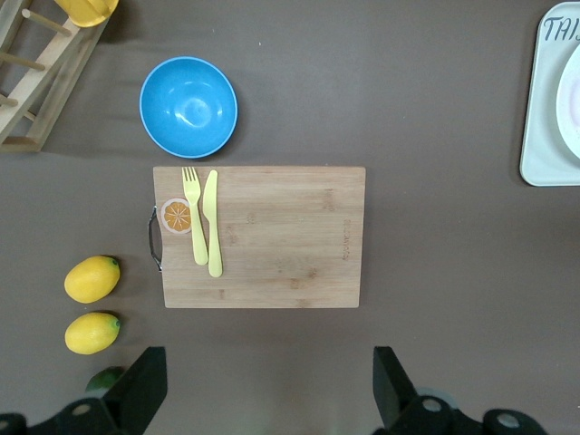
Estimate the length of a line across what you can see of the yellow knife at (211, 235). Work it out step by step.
True size ≈ 16.7 cm
Endpoints: (208, 174), (214, 276)
Size in pixels = √((214 - 208)² + (276 - 174)²) = 102 px
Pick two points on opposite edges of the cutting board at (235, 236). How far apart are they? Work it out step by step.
True size ≈ 32.4 cm
Endpoints: (161, 236), (362, 236)
Size in pixels = 362 - 161 = 201 px
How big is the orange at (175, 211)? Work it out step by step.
True size ≈ 5.7 cm
Endpoints: (175, 198), (175, 233)
Size in pixels = 233 - 198 = 35 px
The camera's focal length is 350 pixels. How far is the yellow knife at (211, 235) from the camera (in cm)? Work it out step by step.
Depth = focal length · true size / size in pixels = 350 · 16.7 / 102 = 57.3 cm
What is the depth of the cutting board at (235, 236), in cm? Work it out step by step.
Depth = focal length · true size / size in pixels = 350 · 32.4 / 201 = 56.4 cm
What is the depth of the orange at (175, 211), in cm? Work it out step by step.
Depth = focal length · true size / size in pixels = 350 · 5.7 / 35 = 57.0 cm
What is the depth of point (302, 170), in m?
0.55
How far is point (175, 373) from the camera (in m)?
0.64
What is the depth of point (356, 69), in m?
0.53
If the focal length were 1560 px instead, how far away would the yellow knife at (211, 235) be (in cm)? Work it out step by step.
Depth = focal length · true size / size in pixels = 1560 · 16.7 / 102 = 255.4 cm
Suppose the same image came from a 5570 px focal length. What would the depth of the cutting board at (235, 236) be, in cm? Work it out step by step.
Depth = focal length · true size / size in pixels = 5570 · 32.4 / 201 = 897.9 cm
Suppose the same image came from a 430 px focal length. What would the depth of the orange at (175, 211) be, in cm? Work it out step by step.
Depth = focal length · true size / size in pixels = 430 · 5.7 / 35 = 70.0 cm
